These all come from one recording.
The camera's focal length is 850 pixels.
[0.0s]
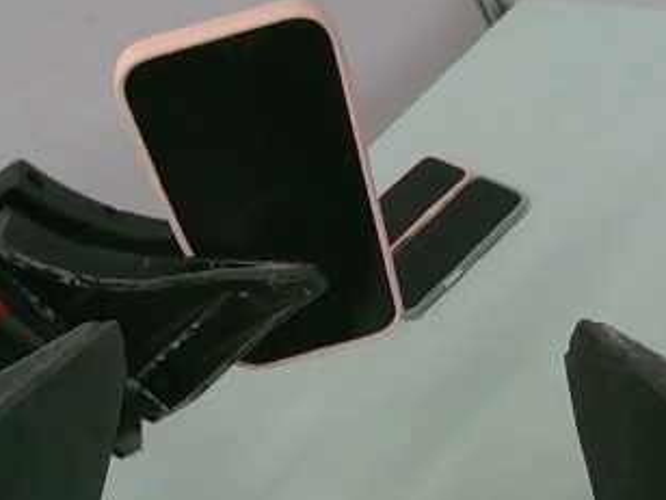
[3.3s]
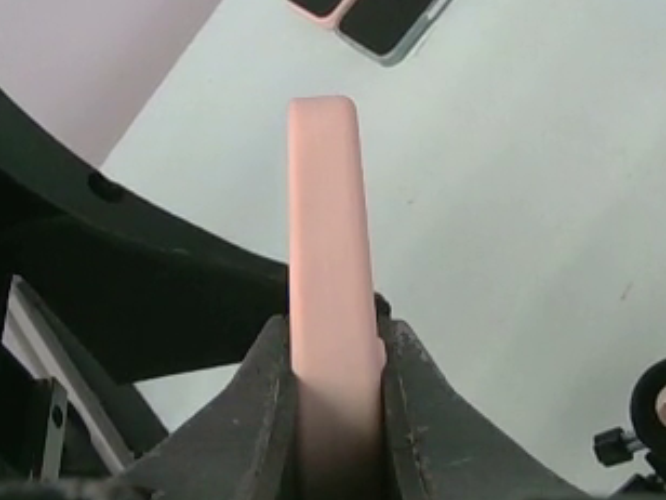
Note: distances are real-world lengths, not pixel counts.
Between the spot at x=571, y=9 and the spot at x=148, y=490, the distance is 49 centimeters.
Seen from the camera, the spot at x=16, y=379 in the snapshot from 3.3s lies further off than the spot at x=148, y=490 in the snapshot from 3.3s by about 14 centimeters.
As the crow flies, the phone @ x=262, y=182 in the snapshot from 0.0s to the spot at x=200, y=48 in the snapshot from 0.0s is 5 centimeters.
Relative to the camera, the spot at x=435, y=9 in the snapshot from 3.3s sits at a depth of 57 centimeters.
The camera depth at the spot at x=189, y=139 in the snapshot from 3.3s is 69 centimeters.
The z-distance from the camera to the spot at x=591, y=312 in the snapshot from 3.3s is 42 centimeters.
